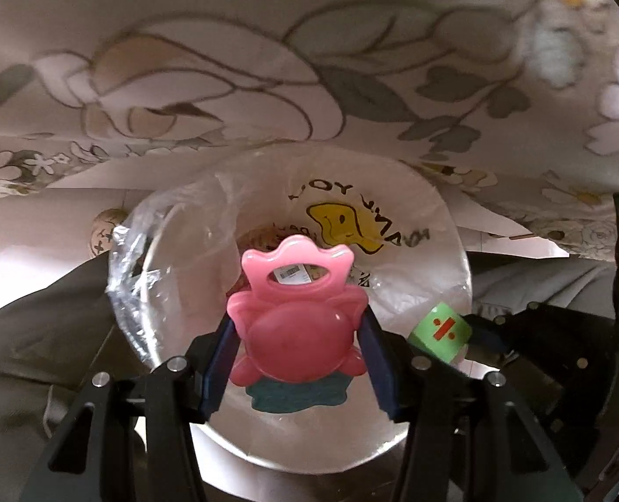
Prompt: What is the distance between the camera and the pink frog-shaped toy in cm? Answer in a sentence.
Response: It's about 10.2 centimeters away.

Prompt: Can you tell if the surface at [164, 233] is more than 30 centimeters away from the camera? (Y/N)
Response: N.

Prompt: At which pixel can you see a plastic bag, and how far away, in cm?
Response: [424, 241], 22.1 centimeters

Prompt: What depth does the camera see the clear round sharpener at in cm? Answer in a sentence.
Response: I can't tell, because I don't see any clear round sharpener.

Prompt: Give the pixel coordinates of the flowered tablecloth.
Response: [258, 70]

